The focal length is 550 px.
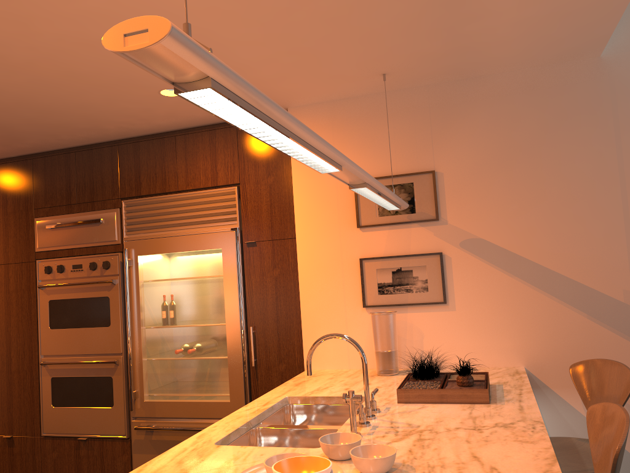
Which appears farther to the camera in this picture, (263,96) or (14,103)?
(14,103)

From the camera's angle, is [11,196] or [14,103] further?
[11,196]

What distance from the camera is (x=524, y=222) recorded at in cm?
308

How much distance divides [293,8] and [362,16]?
314 millimetres

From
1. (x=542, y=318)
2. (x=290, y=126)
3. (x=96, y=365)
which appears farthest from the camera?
(x=96, y=365)

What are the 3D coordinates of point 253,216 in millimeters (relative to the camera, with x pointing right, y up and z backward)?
(-406, 133, -3621)

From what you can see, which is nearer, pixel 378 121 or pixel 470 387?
pixel 470 387

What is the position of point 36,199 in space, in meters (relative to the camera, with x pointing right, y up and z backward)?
(-2.13, 0.28, -4.17)

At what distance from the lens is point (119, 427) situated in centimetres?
384

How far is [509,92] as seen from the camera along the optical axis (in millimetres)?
3134

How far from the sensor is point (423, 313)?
322 cm

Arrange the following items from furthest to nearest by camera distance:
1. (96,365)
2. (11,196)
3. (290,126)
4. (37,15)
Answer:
(11,196), (96,365), (37,15), (290,126)

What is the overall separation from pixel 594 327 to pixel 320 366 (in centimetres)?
157

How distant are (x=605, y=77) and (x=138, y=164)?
119 inches

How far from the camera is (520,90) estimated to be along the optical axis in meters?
3.12

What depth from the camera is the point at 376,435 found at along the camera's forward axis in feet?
6.39

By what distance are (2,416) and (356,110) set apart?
3.50 metres

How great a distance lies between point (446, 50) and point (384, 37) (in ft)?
1.28

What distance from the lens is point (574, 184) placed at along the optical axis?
301 cm

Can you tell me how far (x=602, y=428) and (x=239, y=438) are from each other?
4.26 feet

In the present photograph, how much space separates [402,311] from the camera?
10.7 feet

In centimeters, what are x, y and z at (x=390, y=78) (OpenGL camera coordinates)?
(44, 90, -313)

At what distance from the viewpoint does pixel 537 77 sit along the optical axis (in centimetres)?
309
